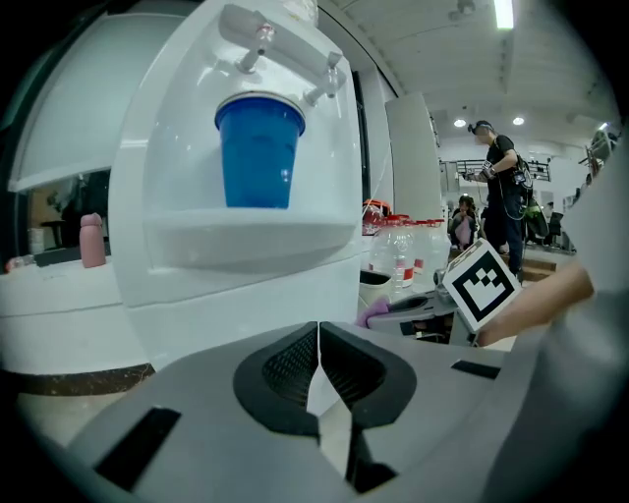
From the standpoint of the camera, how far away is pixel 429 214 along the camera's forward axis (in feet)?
3.440

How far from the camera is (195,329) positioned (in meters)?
0.087

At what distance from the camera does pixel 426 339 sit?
14.1 centimetres

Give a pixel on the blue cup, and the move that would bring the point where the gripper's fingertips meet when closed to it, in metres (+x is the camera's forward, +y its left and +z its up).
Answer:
(259,150), offset (-0.027, 0.045, 0.119)

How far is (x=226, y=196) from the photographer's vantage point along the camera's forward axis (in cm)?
9.7

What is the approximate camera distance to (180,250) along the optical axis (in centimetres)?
7.4

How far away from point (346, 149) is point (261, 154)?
18.7 cm

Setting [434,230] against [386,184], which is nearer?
[434,230]

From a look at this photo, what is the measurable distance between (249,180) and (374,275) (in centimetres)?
71.0

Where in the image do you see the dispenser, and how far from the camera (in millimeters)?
(237, 245), 91 millimeters

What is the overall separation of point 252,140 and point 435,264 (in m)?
1.102

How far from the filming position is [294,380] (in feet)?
0.235

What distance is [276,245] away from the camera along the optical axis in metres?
0.111

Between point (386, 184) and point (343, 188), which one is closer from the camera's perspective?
point (343, 188)

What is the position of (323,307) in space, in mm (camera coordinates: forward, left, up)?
(190, -10, -74)

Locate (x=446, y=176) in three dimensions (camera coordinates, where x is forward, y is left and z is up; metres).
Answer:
(1.229, -1.454, 0.834)

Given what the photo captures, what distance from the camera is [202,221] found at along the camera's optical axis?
7.2 cm

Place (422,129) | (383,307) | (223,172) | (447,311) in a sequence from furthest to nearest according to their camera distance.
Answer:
(422,129)
(383,307)
(447,311)
(223,172)

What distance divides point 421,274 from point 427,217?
1.782ft
